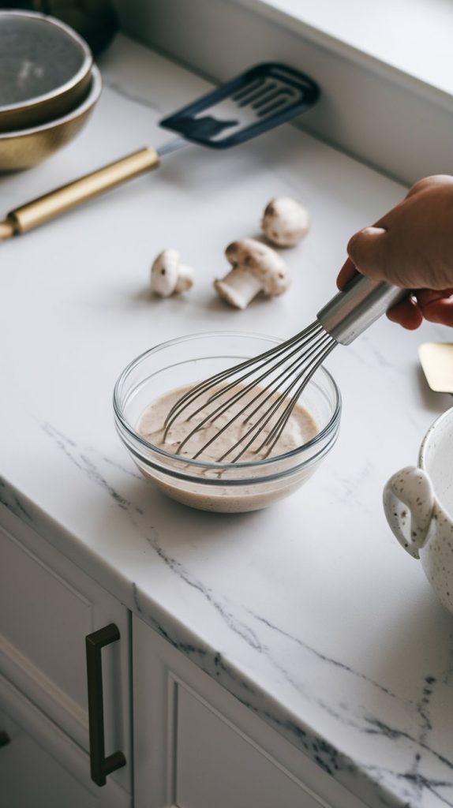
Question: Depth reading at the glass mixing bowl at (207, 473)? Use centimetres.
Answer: 93.2 centimetres

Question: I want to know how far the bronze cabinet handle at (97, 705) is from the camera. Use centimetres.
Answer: 99.9 centimetres

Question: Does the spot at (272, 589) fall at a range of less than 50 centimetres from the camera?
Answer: no

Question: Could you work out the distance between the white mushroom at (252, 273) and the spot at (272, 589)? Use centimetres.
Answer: 31.5 centimetres

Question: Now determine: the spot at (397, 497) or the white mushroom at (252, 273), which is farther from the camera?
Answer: the white mushroom at (252, 273)

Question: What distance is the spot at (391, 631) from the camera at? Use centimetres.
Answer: 90.2 centimetres

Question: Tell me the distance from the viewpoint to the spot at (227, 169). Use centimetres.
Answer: 133.7 centimetres

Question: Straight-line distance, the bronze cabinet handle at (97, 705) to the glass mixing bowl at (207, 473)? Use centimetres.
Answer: 19.1 centimetres

